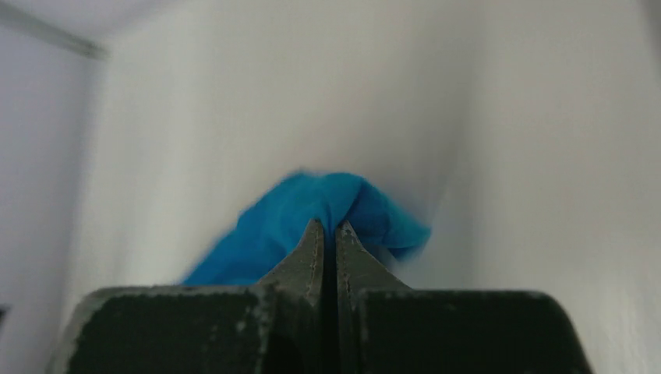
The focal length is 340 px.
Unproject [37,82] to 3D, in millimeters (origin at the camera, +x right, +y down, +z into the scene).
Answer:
(-614, -219, 688)

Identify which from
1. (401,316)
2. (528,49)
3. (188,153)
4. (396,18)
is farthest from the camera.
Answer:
(188,153)

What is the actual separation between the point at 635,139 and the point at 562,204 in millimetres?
67

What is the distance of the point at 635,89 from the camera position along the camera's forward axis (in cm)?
24.8

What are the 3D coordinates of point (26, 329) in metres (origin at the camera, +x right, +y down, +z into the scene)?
(-0.604, 0.278, 0.654)

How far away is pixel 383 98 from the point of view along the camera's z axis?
1.187 feet

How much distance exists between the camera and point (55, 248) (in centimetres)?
69.7

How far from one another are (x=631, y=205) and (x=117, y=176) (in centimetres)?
75.7

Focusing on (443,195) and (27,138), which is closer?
(443,195)

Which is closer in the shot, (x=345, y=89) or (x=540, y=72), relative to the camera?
(x=540, y=72)

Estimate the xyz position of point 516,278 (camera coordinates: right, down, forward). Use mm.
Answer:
(147, 72, 268)

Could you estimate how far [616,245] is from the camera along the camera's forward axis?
23.8 cm

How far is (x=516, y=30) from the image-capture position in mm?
300

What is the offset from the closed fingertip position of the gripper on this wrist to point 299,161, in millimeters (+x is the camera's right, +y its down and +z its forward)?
(-40, -50, 258)

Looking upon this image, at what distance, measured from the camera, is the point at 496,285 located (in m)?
0.274

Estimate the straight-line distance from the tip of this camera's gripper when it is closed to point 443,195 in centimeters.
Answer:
19.0

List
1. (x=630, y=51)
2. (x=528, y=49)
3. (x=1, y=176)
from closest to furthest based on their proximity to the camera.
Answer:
(x=630, y=51) → (x=528, y=49) → (x=1, y=176)

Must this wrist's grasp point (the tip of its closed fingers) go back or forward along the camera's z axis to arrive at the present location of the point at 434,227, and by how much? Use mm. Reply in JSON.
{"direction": "forward", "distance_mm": 160}

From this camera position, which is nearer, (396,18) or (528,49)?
(528,49)

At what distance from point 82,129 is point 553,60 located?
888mm

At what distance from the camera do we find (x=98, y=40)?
74.6 centimetres

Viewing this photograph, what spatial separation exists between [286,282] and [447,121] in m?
0.281

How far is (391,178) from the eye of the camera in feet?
1.116

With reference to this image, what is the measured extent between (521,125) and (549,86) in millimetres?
38

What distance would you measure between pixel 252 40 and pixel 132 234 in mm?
388

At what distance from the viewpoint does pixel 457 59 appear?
1.066ft

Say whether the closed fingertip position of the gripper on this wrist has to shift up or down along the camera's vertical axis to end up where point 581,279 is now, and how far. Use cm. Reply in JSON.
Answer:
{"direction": "down", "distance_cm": 5.0}
